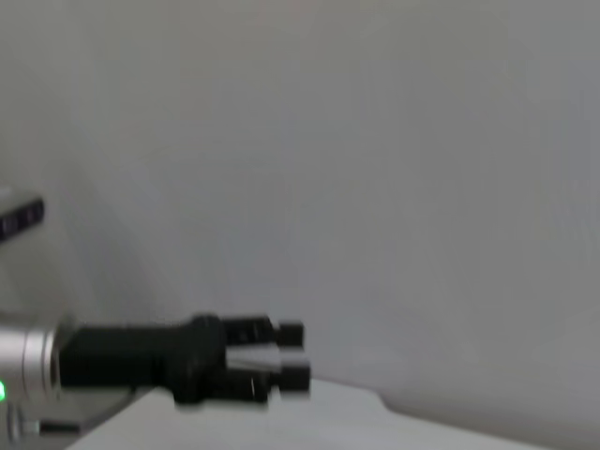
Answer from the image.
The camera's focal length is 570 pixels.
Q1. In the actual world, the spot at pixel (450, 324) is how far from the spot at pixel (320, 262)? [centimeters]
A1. About 16 cm.

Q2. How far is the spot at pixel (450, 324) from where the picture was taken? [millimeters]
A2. About 536 mm.

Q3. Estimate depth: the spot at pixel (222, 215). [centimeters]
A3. About 69 cm.

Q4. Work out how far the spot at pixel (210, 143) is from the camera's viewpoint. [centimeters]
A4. About 65 cm.

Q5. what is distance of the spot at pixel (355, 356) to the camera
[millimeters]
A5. About 649 mm.

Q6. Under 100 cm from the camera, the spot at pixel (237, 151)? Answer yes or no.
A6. Yes.

